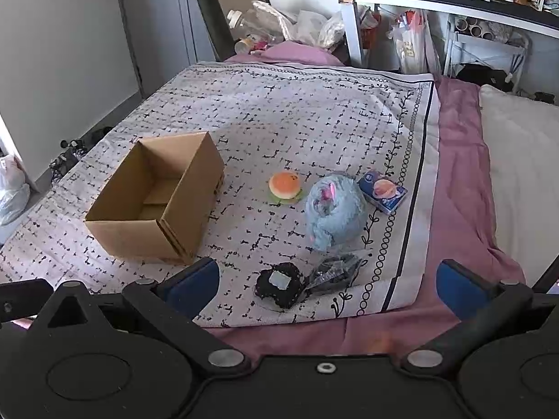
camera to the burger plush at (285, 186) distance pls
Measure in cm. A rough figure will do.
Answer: 51 cm
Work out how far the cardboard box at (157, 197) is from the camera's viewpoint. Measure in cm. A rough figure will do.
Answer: 55 cm
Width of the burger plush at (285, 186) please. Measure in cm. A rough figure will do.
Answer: 5 cm
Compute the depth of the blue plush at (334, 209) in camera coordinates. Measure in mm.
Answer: 444 mm
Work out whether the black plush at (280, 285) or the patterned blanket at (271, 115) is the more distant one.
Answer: the patterned blanket
